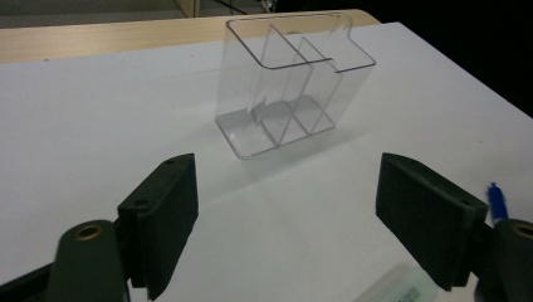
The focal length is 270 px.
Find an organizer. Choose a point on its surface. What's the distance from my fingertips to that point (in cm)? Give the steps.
Where the fingertips would meet: pixel (289, 169), depth ≈ 11.4 cm
Organizer: pixel (289, 95), depth ≈ 21.2 cm
Ahead = object depth - fingertip depth = 21.2 - 11.4 = 9.8 cm
Right of the fingertips ≈ 0.8 cm
Down from the fingertips ≈ -5.1 cm
Total distance = sqrt(ahead^2 + right^2 + down^2) = sqrt(9.8^2 + 0.8^2 + (-5.1)^2) = 11.1 cm
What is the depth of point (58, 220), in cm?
18.8
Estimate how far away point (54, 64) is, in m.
0.276
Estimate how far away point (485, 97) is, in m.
0.441
